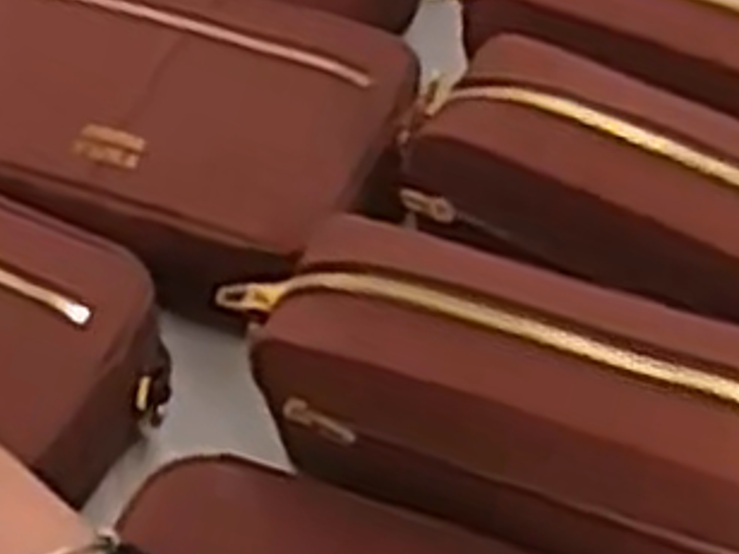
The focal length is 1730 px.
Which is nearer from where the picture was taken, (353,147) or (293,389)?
(293,389)

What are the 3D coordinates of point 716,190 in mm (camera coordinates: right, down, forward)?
(108, -27, 538)

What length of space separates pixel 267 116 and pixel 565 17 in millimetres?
122

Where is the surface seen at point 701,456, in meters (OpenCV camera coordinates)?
(0.094, 0.051, 0.487)

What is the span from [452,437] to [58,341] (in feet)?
0.521

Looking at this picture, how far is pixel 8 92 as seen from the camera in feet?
2.215

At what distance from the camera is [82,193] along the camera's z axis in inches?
25.32

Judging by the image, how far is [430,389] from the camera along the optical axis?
51.6cm

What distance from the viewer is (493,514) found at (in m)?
0.541

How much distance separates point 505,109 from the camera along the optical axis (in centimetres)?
57.6

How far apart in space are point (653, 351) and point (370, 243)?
0.097 metres

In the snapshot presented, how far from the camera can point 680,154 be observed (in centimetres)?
54.7

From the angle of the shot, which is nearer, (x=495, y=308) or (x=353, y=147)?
(x=495, y=308)

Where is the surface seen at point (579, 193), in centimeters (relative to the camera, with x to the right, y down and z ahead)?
(6.8, -2.7, 55.5)

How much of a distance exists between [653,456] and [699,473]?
14 mm

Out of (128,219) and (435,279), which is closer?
(435,279)

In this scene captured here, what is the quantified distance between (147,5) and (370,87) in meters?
0.102

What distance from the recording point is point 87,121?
0.656m

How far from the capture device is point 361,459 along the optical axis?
0.548 m

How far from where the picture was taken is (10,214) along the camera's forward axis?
2.103 feet

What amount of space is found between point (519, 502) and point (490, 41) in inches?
6.82
